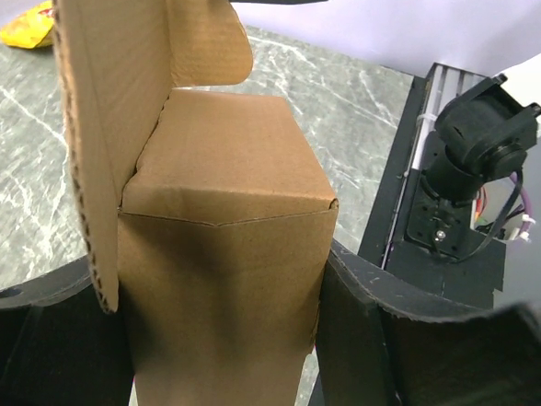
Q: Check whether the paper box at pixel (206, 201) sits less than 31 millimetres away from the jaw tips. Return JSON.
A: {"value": false}
